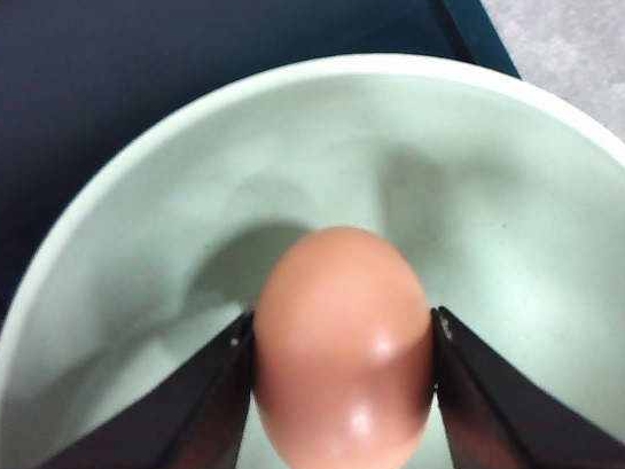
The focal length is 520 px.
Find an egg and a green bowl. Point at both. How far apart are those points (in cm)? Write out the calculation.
Egg: pixel (342, 313), depth ≈ 10.8 cm
Green bowl: pixel (533, 225), depth ≈ 12.7 cm
Offset in the image plane ≈ 5.0 cm
Depth offset = 12.7 - 10.8 = 1.9 cm
Straight-line distance = √(offset in the image plane² + depth offset²) = √(5.0² + 1.9²) = 5.3 cm
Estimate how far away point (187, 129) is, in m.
0.090
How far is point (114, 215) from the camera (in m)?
0.097
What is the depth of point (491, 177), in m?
0.127
